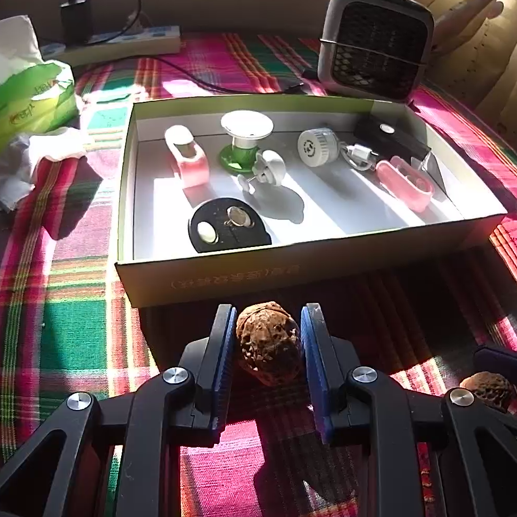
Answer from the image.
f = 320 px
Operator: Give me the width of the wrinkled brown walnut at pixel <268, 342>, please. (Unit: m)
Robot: 0.021m
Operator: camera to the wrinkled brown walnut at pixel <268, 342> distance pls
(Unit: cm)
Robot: 10.1cm
